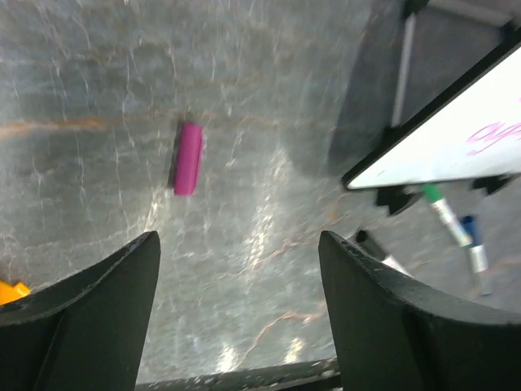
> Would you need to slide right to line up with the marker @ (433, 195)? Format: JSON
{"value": true}
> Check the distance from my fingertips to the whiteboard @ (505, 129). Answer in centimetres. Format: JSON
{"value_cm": 20.9}
